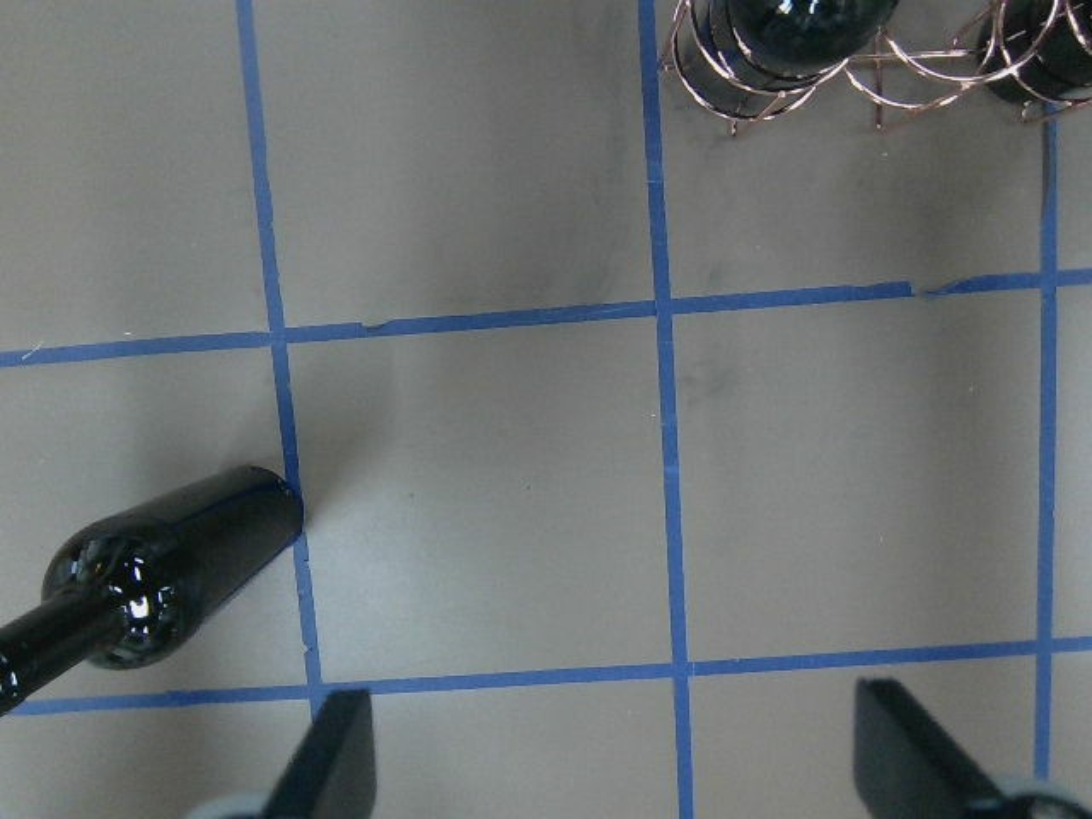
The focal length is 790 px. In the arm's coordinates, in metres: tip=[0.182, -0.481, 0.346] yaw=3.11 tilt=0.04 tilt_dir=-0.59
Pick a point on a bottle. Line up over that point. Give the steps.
Bottle: at (139, 579)
Spot straight below the gripper: (589, 461)
Gap right in the picture ≈ -0.203 m
Gap up in the picture ≈ -0.028 m
Picture right, in the arm's axes = (cos(yaw), sin(yaw)) = (cos(3.11), sin(3.11)) = (-1.000, 0.032)
Picture up, in the arm's axes = (-sin(yaw), cos(yaw)) = (-0.032, -1.000)
Move = gap right × picture right + gap up × picture up = -0.203 × (-1.000, 0.032) + (-0.028) × (-0.032, -1.000) = (0.204, 0.022) m
New position = tip + move = (0.182, -0.481) + (0.204, 0.022) = (0.386, -0.459) m
Distance to move = √(0.204² + 0.022²) = 0.205 m
Lined up before moving (within 0.02 m)? 0.205 ≥ 0.02, so no
